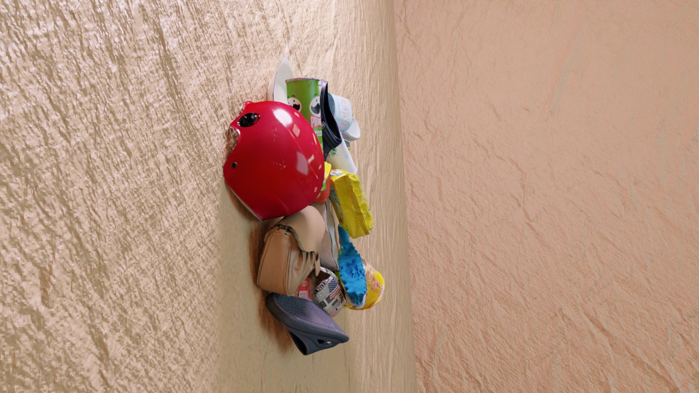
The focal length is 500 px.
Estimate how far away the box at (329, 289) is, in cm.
116.0
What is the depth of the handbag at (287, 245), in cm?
97.7
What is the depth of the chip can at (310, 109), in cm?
104.8
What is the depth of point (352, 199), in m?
1.23
